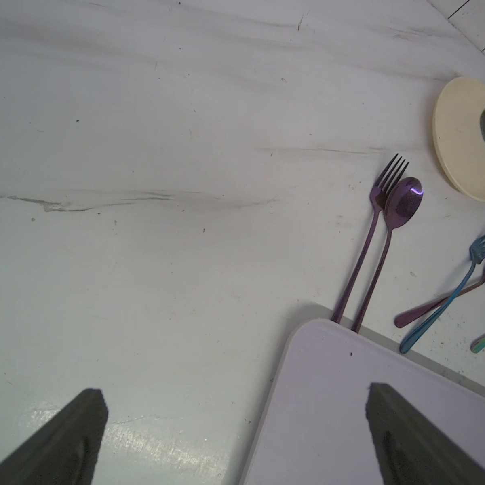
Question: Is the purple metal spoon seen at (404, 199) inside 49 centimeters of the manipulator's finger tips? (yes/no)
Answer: yes

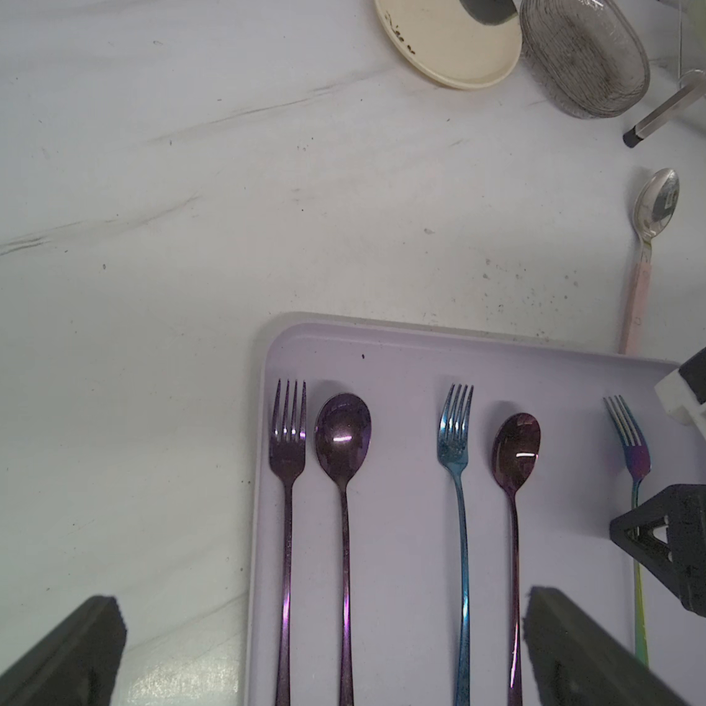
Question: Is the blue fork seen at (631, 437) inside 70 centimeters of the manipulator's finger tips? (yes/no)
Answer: yes

